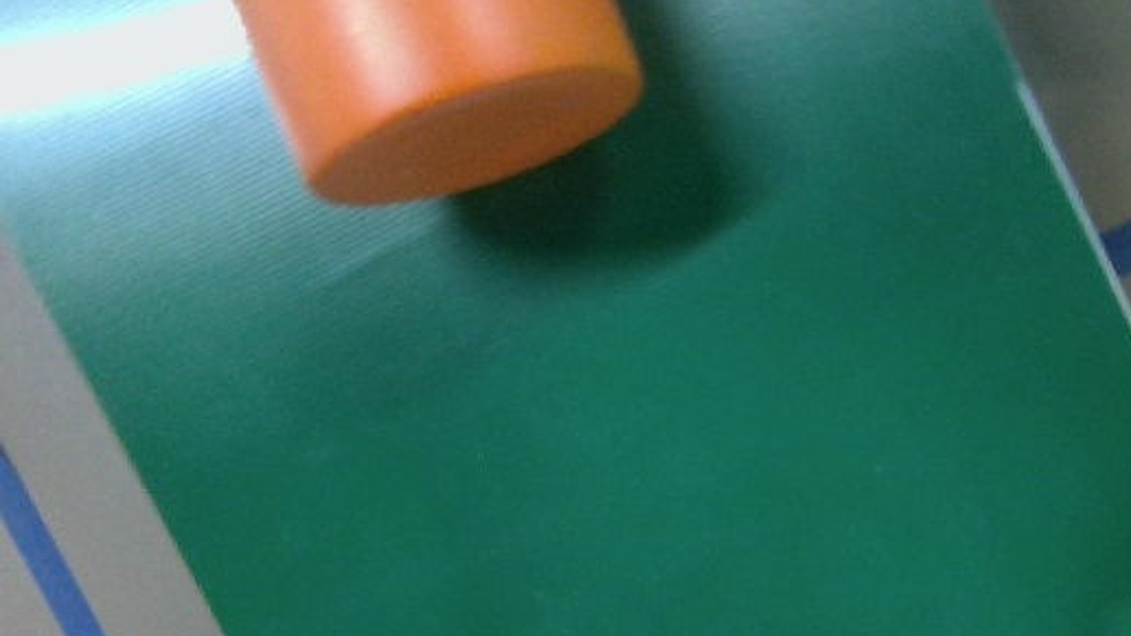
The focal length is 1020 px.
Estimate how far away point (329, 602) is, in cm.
16.3
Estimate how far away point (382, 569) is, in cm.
16.2
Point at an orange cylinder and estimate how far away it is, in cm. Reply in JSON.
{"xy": [415, 40], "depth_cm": 11.0}
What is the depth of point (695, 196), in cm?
14.8
